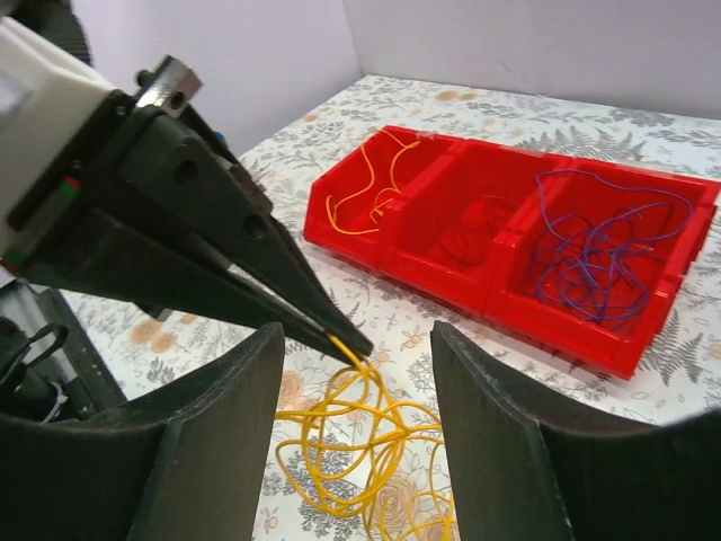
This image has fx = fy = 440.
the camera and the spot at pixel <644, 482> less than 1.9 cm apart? no
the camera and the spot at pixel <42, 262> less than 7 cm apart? no
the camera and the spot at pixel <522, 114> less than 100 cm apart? yes
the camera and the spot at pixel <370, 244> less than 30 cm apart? no
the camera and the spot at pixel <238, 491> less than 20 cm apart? yes
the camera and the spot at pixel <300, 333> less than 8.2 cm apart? no
